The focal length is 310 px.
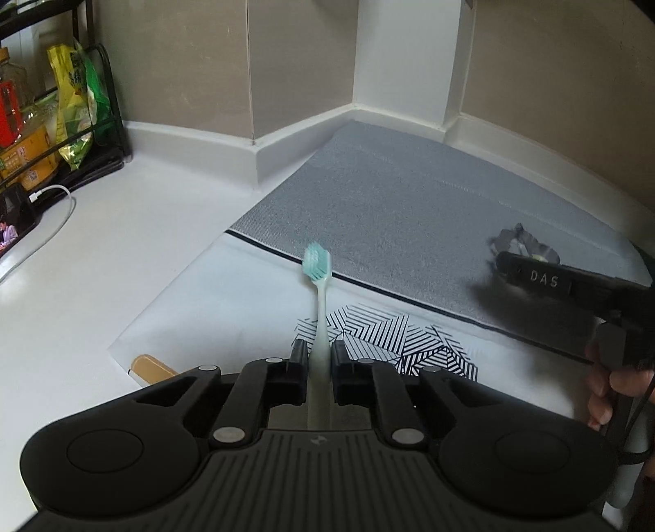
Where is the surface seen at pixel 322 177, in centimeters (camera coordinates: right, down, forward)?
(-0.1, -11.2, 31.6)

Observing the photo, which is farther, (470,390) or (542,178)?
(542,178)

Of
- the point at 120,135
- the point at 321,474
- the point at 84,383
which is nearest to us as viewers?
the point at 321,474

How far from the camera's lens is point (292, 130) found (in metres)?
0.328

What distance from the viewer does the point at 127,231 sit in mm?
300

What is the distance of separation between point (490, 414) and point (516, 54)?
571mm

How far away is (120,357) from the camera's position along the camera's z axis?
0.610 feet

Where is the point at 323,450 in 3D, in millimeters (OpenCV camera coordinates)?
(0, 34, 56)

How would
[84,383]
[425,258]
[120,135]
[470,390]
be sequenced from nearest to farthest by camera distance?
[470,390], [84,383], [425,258], [120,135]

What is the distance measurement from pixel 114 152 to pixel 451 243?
19.09 inches

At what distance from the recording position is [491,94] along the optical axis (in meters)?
0.403

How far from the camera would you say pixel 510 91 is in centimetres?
38.1

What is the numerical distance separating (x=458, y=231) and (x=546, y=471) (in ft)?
0.866

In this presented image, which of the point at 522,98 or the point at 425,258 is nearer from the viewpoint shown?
the point at 425,258

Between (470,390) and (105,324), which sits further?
(105,324)

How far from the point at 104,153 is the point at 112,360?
1.165 feet

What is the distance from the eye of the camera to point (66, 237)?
0.958ft

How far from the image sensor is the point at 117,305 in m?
0.224

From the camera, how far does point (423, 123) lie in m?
0.401

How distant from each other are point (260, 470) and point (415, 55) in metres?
0.486

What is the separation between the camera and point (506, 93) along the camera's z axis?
1.273 ft

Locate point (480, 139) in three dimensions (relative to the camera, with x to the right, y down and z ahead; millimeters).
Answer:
(290, -264, 468)

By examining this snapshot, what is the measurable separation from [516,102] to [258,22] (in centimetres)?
43.6
